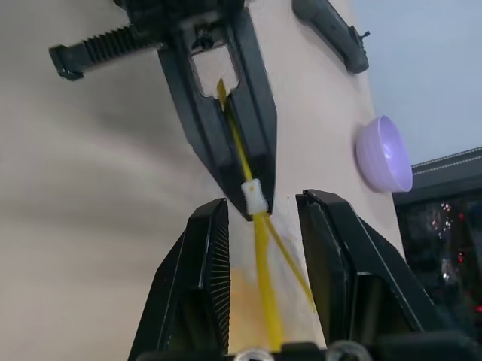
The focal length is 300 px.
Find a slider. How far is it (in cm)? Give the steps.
Position in the image: (253, 196)
Edge pixels: (249, 181), (259, 213)
Span in pixels = sqrt((259 - 249)^2 + (213 - 181)^2) = 34 px
Real span ≈ 1.3 cm
Distance = focal length * real span / span in pixels = 300 * 1.3 / 34 = 11.5 cm
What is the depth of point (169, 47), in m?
0.116
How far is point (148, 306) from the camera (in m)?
0.061
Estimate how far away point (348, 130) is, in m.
0.482
